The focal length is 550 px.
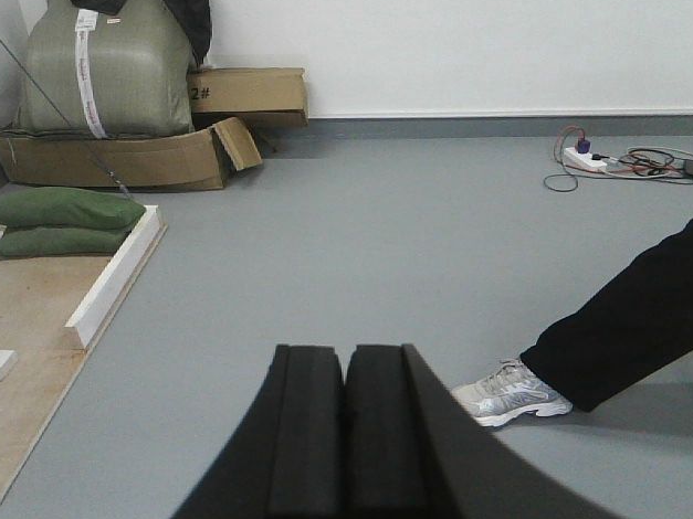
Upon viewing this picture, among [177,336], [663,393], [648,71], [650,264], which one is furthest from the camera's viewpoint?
[648,71]

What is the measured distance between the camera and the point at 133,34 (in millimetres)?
2015

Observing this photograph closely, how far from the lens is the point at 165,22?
6.878ft

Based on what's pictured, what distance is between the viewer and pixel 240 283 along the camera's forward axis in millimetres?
1691

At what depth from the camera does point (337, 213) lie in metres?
2.049

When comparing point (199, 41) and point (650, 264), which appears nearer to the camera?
point (650, 264)

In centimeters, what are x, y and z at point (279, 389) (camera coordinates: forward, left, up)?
(10.8, 1.3, -2.5)

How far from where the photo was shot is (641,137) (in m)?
2.603

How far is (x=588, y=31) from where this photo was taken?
2346 millimetres

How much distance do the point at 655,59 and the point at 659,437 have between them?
188.4 cm

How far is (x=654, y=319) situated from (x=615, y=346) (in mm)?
91

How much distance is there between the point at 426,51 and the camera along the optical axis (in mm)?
2412

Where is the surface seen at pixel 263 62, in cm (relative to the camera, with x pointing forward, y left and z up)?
(246.0, 37.5, 89.4)

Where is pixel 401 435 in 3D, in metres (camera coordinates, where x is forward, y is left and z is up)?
(0.102, -0.010, -0.032)

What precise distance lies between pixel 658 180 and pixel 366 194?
1175 millimetres

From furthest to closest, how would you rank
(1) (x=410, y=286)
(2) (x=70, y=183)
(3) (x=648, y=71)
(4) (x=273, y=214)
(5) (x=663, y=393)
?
1. (3) (x=648, y=71)
2. (2) (x=70, y=183)
3. (4) (x=273, y=214)
4. (1) (x=410, y=286)
5. (5) (x=663, y=393)

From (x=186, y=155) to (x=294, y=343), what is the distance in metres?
1.072

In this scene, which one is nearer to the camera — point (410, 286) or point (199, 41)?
point (410, 286)

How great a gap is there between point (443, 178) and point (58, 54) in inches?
60.49

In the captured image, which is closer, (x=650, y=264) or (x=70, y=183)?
(x=650, y=264)

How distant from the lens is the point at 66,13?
205.3cm

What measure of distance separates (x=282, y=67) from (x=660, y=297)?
1.895 meters

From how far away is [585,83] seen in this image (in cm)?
248.4
